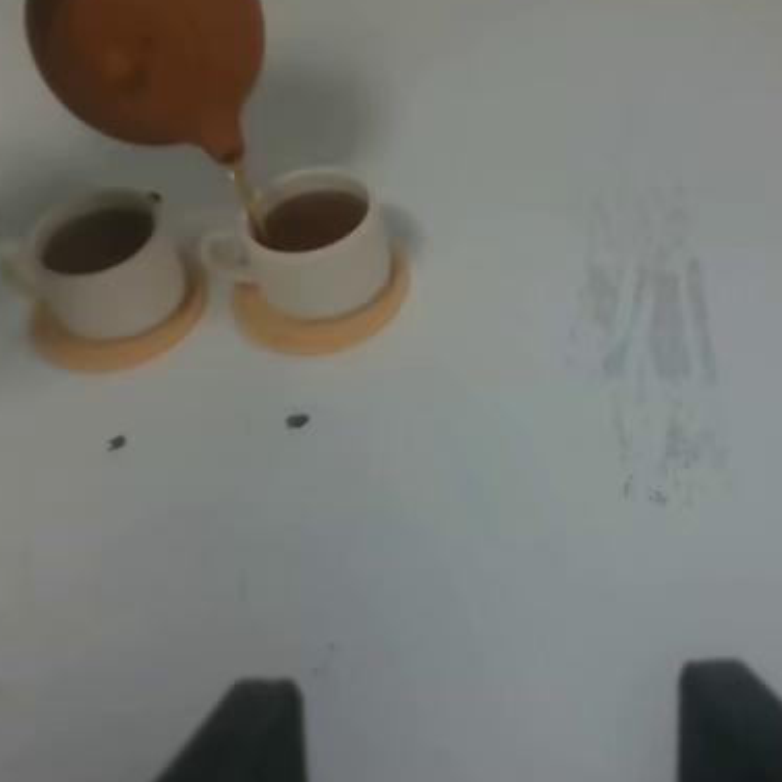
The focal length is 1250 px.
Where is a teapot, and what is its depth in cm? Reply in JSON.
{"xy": [146, 19], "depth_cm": 40.5}
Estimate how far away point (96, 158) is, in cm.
61.0
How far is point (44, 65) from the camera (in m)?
0.412
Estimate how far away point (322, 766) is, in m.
0.383
